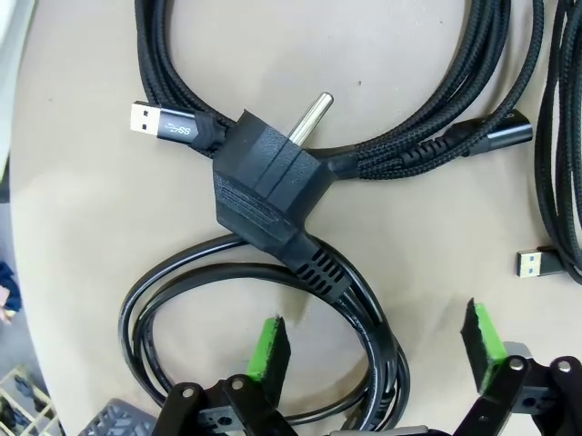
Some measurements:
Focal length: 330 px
- point (400, 249) z distance from camera: 143 mm
- nearer to lens (point (527, 355) / point (342, 60)): point (527, 355)
- distance camera to point (59, 381): 245 mm
- point (265, 291) vs point (420, 130) depth delta: 50 mm
- point (527, 355) → point (265, 291) length: 121 mm
- point (97, 54) distance to camera: 137 mm
